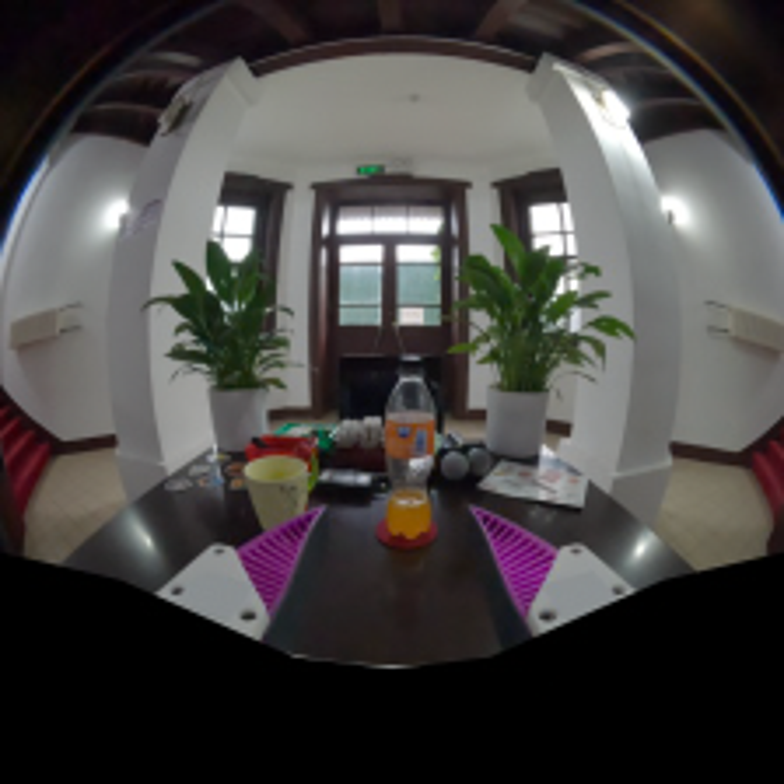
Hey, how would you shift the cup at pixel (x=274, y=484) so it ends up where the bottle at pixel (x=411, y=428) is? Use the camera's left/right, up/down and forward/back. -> right by 174 mm, up by 78 mm and back by 9 mm
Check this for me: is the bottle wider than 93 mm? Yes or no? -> no
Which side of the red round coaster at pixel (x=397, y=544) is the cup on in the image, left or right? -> left
